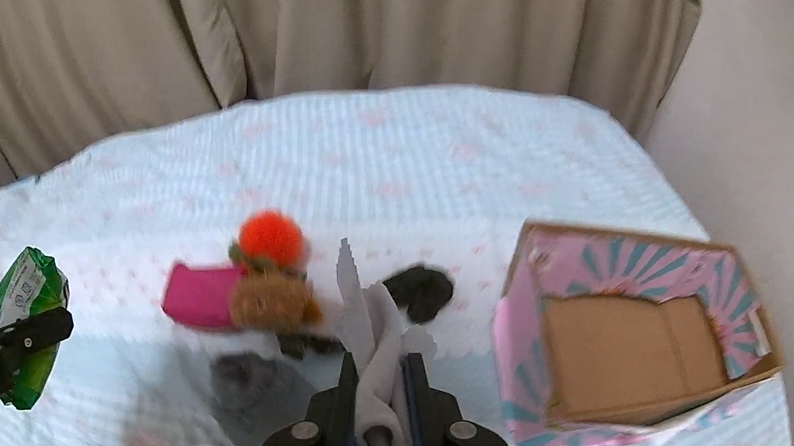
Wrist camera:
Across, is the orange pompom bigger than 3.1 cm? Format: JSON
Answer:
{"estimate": true}
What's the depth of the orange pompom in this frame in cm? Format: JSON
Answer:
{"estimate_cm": 32.2}
